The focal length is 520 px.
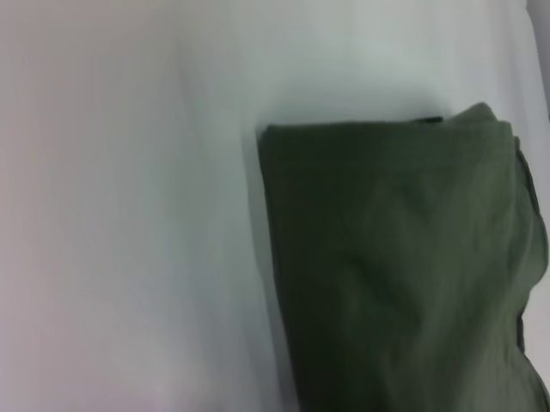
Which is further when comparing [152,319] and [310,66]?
[310,66]

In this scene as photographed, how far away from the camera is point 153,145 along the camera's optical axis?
0.170m

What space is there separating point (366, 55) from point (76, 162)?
204mm

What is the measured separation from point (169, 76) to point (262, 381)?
0.114m

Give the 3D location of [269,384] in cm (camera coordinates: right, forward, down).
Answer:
(0.0, 19.5, 6.5)

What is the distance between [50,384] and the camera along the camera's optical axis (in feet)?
0.434

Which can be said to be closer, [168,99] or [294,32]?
[168,99]

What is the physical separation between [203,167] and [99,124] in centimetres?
4.2

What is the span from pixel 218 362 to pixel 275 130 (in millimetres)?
92

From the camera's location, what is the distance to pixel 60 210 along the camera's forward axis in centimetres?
14.1

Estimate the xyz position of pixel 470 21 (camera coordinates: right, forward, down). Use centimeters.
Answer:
(18.2, 47.9, -17.0)

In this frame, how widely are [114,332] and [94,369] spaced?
0.44 inches

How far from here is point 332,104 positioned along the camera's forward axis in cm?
26.3

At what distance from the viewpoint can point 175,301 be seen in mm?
167

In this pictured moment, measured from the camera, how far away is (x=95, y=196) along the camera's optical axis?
0.493 ft

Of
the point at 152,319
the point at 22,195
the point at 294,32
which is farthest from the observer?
the point at 294,32

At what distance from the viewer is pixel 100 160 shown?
153mm

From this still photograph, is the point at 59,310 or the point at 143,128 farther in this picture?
the point at 143,128

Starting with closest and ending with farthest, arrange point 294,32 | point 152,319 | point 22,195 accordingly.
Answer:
point 22,195 < point 152,319 < point 294,32

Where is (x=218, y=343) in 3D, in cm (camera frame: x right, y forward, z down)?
(-1.7, 17.9, 4.6)

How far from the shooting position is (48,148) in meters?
0.141

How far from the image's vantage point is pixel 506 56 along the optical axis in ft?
1.861

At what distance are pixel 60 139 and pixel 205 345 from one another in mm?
80
